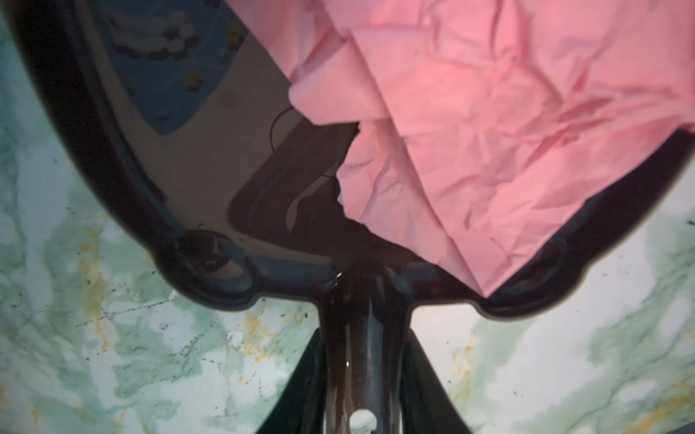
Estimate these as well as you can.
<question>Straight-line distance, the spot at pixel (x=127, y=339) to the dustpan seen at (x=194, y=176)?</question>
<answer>Approximately 110 millimeters</answer>
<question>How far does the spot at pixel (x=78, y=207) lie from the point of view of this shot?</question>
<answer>Approximately 102 millimeters</answer>
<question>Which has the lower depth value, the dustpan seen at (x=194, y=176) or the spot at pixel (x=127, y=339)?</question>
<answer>The dustpan seen at (x=194, y=176)</answer>
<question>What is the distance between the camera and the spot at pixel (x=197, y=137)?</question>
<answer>Approximately 79 millimeters</answer>
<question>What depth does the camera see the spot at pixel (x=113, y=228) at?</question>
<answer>Approximately 104 millimeters</answer>
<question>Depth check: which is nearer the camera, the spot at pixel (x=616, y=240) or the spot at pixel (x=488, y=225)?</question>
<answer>The spot at pixel (x=488, y=225)</answer>
